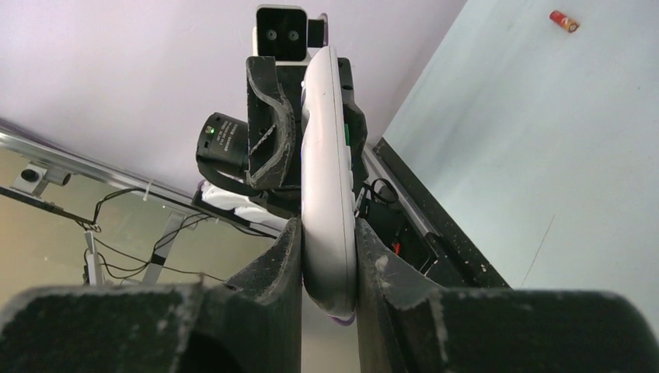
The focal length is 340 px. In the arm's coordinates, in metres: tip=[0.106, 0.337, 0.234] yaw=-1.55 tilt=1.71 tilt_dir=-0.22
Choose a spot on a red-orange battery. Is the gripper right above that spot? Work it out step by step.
Red-orange battery: at (563, 21)
Going straight down, the gripper lands at: (628, 354)
Offset right in the image ~ 0.162 m (as if seen from straight overhead; perspective puts the point's pixel left of the landing spot)
Offset up in the image ~ 0.286 m
Image right, in the arm's axes = (cos(yaw), sin(yaw)) = (cos(-1.55), sin(-1.55)) = (0.021, -1.000)
Image up, in the arm's axes = (-sin(yaw), cos(yaw)) = (1.000, 0.021)
Move = offset right * image right + offset up * image up = 0.162 * (0.021, -1.000) + 0.286 * (1.000, 0.021) = (0.289, -0.156) m
Target = tip + move = (0.106, 0.337) + (0.289, -0.156) = (0.395, 0.181) m
Distance to move = sqrt(0.289**2 + (-0.156)**2) = 0.328 m
Lined up (within 0.02 m)? 0.328 >= 0.02, so no
